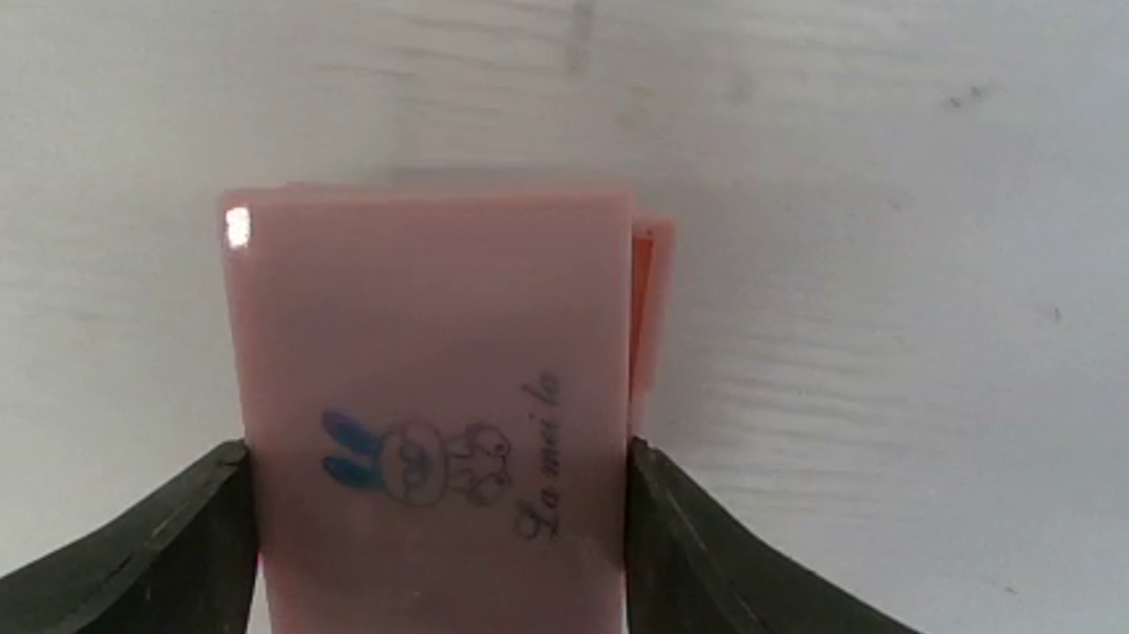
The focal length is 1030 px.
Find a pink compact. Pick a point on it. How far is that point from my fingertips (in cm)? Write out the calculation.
Where the fingertips would meet: pixel (443, 470), depth ≈ 14.9 cm
Pink compact: pixel (438, 340), depth ≈ 13.4 cm
Forward = object depth − fingertip depth = 13.4 − 14.9 = -1.5 cm
Right of the fingertips ≈ 0.0 cm
Down from the fingertips ≈ -1.8 cm
Straight-line distance = √(forward² + right² + down²) = √((-1.5)² + 0.0² + (-1.8)²) = 2.3 cm
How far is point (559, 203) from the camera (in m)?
0.129
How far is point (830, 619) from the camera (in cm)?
8.5
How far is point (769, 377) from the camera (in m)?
0.185
